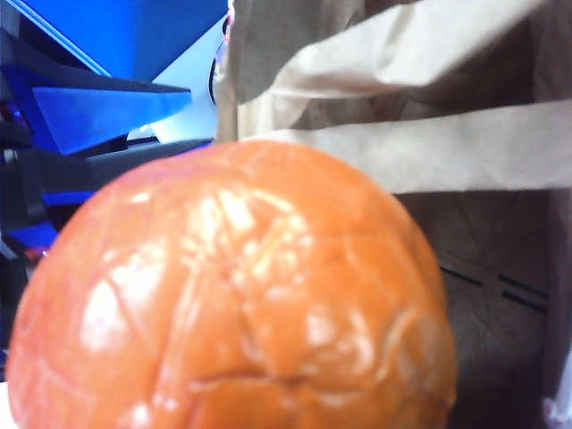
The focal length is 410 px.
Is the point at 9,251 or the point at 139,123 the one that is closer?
the point at 9,251

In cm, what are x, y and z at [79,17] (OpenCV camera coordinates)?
(-21.8, -20.2, 42.0)

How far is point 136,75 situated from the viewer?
0.50 meters

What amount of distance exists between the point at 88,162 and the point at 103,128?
40 mm

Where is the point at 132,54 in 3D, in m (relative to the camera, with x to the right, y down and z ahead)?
(-0.187, -0.188, 0.481)

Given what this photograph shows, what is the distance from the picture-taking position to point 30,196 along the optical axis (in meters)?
0.14

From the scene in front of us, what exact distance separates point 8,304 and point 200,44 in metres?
0.44

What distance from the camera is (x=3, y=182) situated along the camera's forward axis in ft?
0.45

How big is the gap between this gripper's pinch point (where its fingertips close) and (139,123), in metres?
0.15

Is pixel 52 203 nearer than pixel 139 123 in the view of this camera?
Yes

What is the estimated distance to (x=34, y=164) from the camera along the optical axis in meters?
0.15

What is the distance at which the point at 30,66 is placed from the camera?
0.566ft

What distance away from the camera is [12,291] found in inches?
5.78

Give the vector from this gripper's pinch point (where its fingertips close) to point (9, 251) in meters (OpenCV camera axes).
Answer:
(-0.085, -0.024, 0.040)

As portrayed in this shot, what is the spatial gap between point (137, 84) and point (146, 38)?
33.4 cm

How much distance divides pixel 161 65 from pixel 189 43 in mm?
46

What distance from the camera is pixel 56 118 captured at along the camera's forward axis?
186mm

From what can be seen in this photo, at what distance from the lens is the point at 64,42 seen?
43.5 centimetres

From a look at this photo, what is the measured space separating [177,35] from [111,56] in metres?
0.08

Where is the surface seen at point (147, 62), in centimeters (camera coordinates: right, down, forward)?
(-17.6, -18.5, 49.9)

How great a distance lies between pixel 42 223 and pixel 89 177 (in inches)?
1.08

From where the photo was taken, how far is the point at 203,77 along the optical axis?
0.49m
